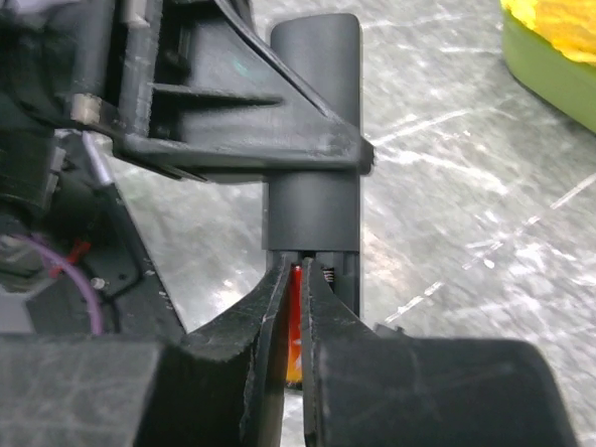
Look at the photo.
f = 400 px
Query: Which of the point at [253, 282] and the point at [275, 396] is at the greater distance from the camera?
Result: point at [253, 282]
Query: Say the depth of the point at [524, 365]. Give it in inches. Digits only.
Result: 1.3
Query: How much is the distance from the point at [225, 7] to the point at [138, 160]? Give it in inches. Digits only.
Result: 2.7
Query: farther from camera: the point at [138, 160] or the point at [79, 369]?
Result: point at [138, 160]
